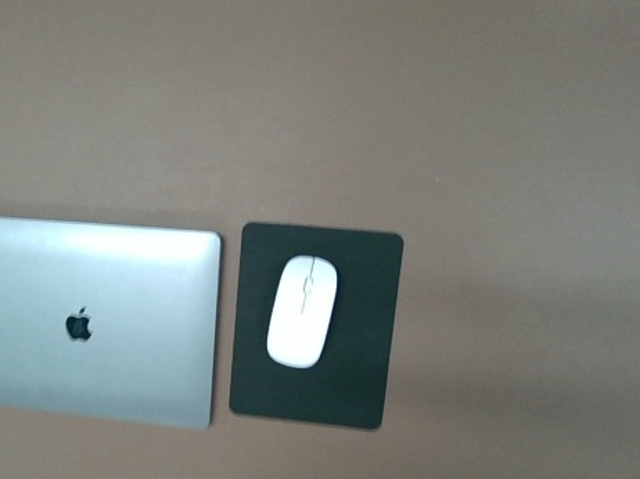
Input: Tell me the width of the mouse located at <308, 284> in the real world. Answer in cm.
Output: 5.9 centimetres.
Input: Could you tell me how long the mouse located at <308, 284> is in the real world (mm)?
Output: 115 millimetres.
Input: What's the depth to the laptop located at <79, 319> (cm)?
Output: 58.4 centimetres.
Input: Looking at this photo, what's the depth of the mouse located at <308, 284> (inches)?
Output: 21.3 inches.
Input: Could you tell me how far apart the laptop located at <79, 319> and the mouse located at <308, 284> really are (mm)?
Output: 250 millimetres.
